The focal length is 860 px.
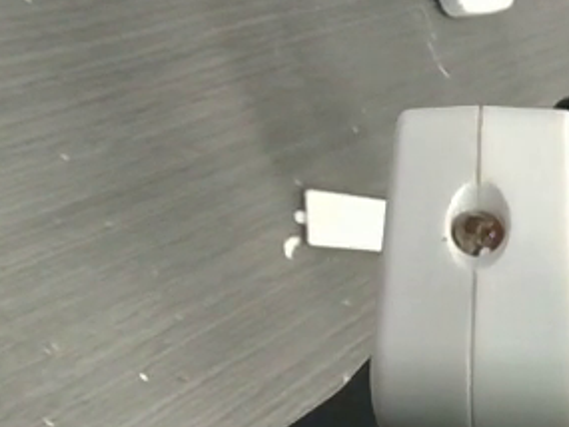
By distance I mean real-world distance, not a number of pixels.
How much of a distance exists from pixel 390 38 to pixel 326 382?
0.170 m

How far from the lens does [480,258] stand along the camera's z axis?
0.274 ft

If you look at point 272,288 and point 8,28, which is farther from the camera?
point 272,288

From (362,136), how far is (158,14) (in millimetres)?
108

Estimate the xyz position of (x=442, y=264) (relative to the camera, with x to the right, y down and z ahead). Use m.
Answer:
(0.015, 0.005, 0.084)

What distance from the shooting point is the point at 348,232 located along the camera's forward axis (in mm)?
387

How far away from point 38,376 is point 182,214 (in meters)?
0.076

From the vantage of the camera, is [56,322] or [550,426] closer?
[550,426]

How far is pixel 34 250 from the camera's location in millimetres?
300

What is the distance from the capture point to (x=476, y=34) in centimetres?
47.2

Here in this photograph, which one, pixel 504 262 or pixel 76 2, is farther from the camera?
pixel 76 2

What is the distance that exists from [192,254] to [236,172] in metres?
0.039

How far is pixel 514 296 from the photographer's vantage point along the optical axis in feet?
0.265

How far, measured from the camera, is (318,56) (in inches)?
15.43

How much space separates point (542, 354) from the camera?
78 millimetres

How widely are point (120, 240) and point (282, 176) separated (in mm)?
77

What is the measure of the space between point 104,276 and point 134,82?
0.071 meters

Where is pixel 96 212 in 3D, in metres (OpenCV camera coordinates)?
(-0.060, 0.000, 0.316)

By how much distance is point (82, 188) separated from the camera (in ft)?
1.029

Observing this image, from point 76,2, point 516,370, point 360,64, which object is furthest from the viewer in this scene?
point 360,64

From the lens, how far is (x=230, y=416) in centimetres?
33.7

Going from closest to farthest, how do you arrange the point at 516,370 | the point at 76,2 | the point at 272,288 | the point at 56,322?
1. the point at 516,370
2. the point at 56,322
3. the point at 76,2
4. the point at 272,288

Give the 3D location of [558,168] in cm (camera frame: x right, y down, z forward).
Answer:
(2.8, -0.5, 8.6)
